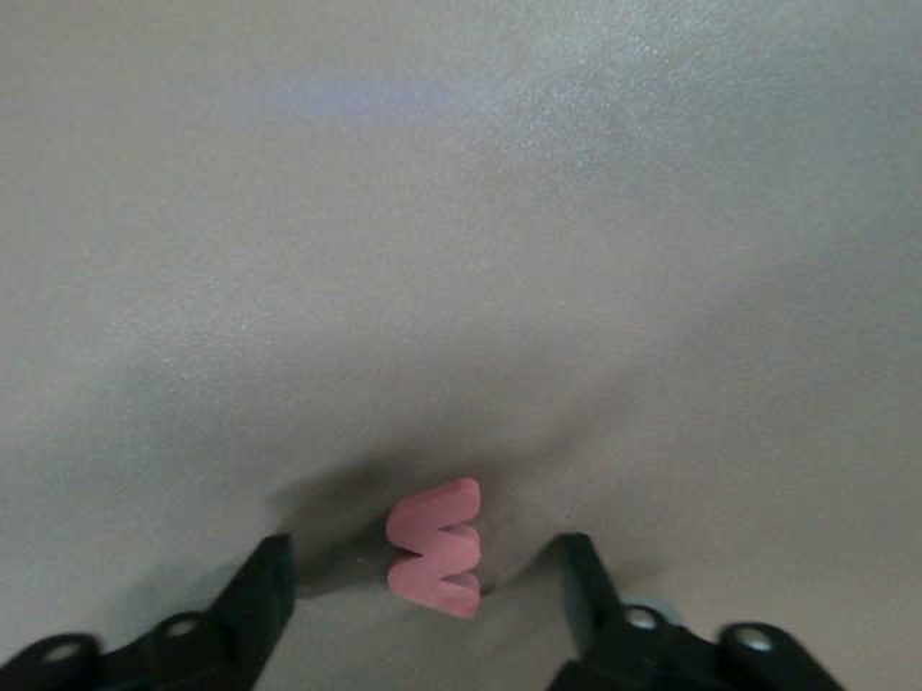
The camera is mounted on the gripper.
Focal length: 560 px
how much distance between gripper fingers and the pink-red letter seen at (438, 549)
2.3 centimetres
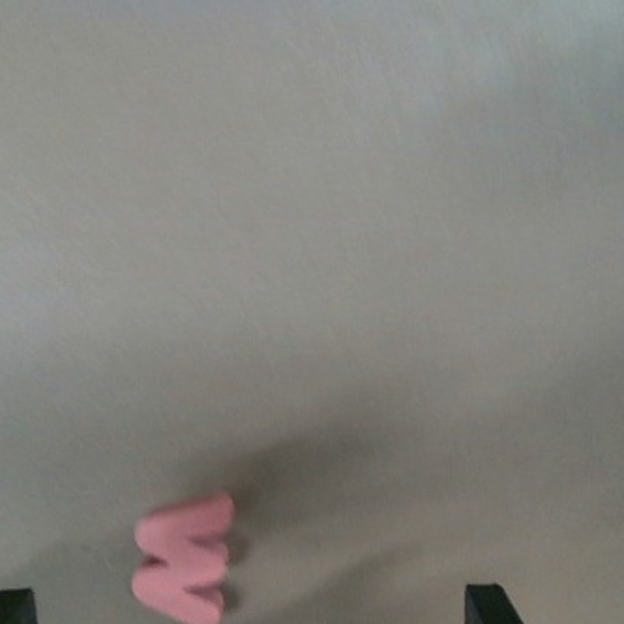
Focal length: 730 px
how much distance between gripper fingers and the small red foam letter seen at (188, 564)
3.0 centimetres
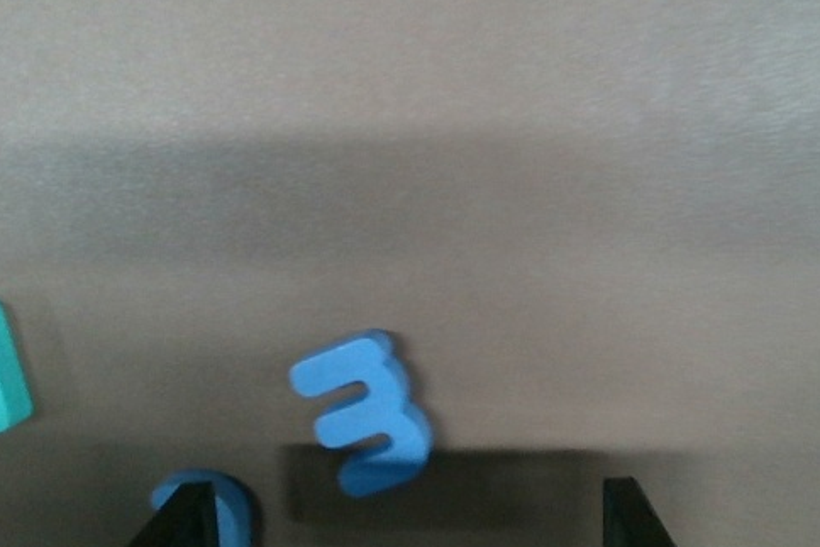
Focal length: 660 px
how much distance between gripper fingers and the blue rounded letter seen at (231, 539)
4.8 centimetres
